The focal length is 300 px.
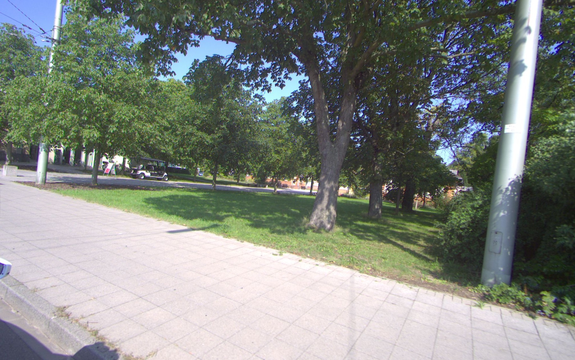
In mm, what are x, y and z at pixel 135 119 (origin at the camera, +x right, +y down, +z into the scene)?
(-8200, -3547, 15834)

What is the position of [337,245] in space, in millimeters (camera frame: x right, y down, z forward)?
(1090, 1231, 6626)

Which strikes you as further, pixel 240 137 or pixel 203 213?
pixel 240 137

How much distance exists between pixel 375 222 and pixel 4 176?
18.7 metres

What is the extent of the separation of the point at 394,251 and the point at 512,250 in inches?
104

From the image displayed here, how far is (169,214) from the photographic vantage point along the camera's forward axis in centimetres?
830

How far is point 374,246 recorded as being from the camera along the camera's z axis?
6963 millimetres

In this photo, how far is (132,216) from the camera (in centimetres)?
754

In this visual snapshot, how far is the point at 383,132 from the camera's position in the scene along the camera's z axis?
13492 mm

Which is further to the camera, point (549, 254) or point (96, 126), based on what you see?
point (96, 126)

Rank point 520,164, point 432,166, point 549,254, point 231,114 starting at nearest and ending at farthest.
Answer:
1. point 520,164
2. point 549,254
3. point 432,166
4. point 231,114

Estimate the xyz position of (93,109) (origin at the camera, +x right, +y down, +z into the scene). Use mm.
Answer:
(-8197, -3174, 12393)

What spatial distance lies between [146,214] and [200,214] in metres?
1.50

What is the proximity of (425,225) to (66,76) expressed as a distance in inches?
676

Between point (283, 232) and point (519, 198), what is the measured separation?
15.8ft

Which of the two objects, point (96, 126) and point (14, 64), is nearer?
point (96, 126)

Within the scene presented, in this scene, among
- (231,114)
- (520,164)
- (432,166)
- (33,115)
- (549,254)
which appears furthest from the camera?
(231,114)

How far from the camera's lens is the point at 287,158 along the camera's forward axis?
1089 inches

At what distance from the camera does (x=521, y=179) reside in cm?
416

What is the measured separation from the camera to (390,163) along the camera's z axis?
13125mm

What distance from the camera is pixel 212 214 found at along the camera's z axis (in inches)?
364

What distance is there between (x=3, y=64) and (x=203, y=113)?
12.9 metres

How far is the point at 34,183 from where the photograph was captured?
14.0 metres
